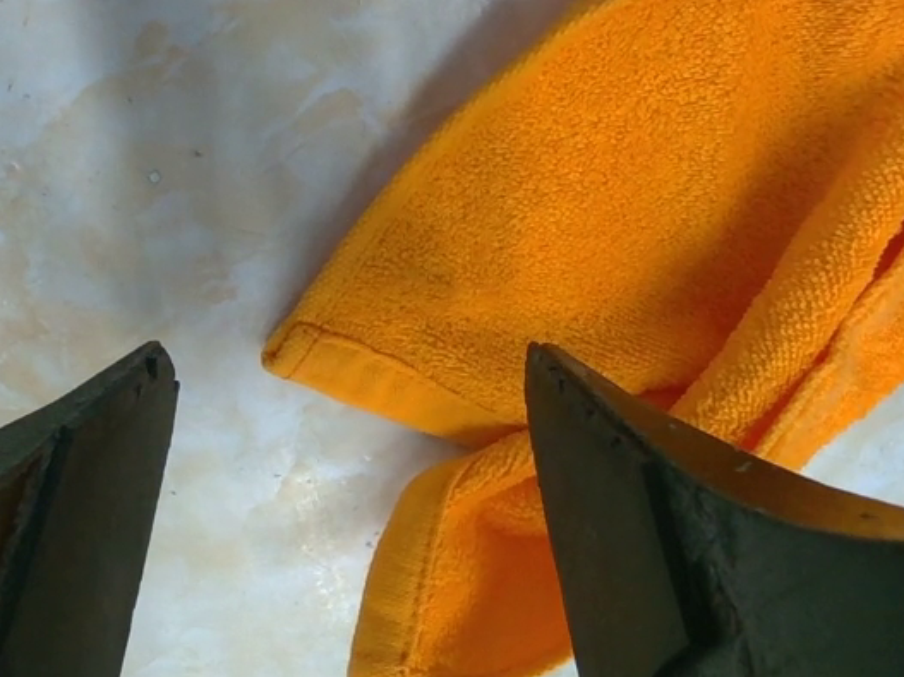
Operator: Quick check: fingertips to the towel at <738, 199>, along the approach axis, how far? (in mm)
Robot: 38 mm.
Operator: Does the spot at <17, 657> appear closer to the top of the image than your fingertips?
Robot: No.
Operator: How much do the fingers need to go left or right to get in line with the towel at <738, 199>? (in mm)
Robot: About 88 mm right, I think.
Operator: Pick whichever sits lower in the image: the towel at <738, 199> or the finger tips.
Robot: In the image, the finger tips appear lower than the towel at <738, 199>.
